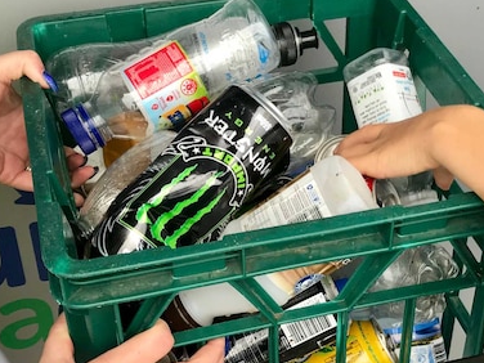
- distance camera to the monster energy can at (198, 176) (centimeters): 73.7
- distance camera to the spot at (400, 140) (centimeters): 74.6
- distance camera to the spot at (480, 204) (centimeters): 70.7
